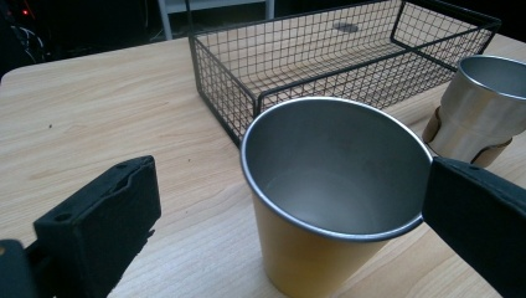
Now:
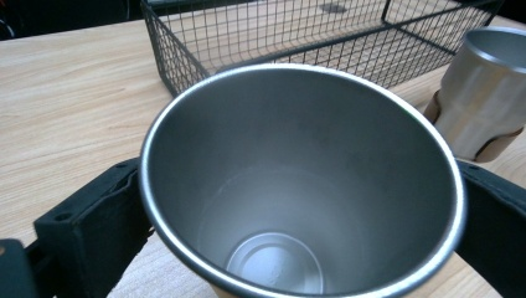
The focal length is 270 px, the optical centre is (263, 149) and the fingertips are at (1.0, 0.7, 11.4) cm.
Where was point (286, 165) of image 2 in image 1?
[317, 168]
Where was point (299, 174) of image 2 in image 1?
[327, 175]
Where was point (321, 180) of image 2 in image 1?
[344, 179]
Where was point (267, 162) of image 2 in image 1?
[304, 165]
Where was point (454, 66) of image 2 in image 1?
[451, 88]
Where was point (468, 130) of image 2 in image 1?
[464, 141]
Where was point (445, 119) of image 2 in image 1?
[445, 131]
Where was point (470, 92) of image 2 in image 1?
[464, 110]
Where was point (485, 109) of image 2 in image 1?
[477, 125]
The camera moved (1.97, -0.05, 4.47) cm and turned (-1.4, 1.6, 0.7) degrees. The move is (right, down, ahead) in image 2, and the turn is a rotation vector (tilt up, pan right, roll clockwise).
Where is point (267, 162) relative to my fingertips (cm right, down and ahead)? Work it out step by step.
Same point in image 1: (304, 165)
Lens distortion: small
With the camera's turn undone = (304, 165) rotated by (1.4, -1.6, -0.7) degrees = (296, 158)
Disparity in x = 296 - 267 = 29 px
Pixels from centre = 296 - 263 = 33 px
Depth = (focal length * move right - pixels from centre * move ahead) / disparity = (270 * 1.97 - 33 * 4.47) / 29 = (531.9 - 147.51) / 29 = 384.39 / 29 = 13.3 cm
Right of the camera = (x - centre x) * depth / focal length = (267 - 263) * 13.3 / 270 = 0.2 cm
Down from the camera = (y - centre y) * depth / focal length = (162 - 149) * 13.3 / 270 = 0.6 cm
Offset = (right, down, depth) - fingertips = (0.2, 0.6, 13.3) - (1.0, 0.7, 11.4) = (-0.8, -0.1, 1.9) cm
If I closed now, would that point be between the fingertips? no
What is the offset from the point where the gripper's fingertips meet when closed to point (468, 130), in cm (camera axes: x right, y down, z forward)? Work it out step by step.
Same point in image 1: (464, 141)
Lens distortion: small
With the camera's turn undone = (464, 141) rotated by (1.4, -1.6, -0.7) degrees = (453, 132)
Disparity in x = 453 - 468 = -15 px
Pixels from centre = 453 - 263 = 190 px
Depth = (focal length * move right - pixels from centre * move ahead) / disparity = (270 * 1.97 - 190 * 4.47) / (-15) = (531.9 - 849.3) / (-15) = -317.4 / (-15) = 21.2 cm
Right of the camera ~ 16.3 cm
Down from the camera ~ -1.5 cm
Offset = (right, down, depth) - fingertips = (16.3, -1.5, 21.2) - (1.0, 0.7, 11.4) = (15.3, -2.2, 9.8) cm
If I closed now, would that point be between the fingertips? no
